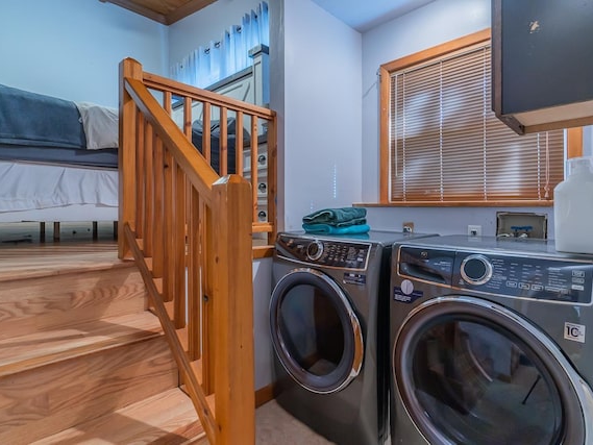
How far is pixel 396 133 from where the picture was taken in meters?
2.39

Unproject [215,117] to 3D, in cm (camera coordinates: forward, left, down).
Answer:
(291, 71, -93)

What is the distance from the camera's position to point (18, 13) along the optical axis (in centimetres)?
335

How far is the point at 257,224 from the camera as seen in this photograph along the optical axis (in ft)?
6.21

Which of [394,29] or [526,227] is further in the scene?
[394,29]

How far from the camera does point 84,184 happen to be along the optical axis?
2187 millimetres

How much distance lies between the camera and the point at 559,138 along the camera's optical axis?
172 centimetres

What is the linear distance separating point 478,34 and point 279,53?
122cm

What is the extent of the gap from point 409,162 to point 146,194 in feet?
5.73

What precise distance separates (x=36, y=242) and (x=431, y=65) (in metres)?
3.23

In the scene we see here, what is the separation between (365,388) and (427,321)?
443 millimetres

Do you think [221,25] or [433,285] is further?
[221,25]

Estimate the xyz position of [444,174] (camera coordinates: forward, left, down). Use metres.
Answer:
(2.17, -1.01, -0.33)

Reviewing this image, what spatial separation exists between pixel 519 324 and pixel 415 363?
16.4 inches

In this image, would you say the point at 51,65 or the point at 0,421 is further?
the point at 51,65

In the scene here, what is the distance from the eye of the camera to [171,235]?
4.05ft

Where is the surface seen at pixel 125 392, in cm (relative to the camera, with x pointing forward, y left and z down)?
(120, 61, 61)

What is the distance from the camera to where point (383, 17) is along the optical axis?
7.56ft

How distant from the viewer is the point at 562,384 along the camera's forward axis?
91 cm

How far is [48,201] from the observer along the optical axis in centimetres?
205

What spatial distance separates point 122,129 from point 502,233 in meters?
2.00

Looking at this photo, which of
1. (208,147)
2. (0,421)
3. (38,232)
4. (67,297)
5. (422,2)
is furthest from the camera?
(38,232)

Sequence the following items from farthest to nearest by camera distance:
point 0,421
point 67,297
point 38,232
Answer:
point 38,232 > point 67,297 > point 0,421
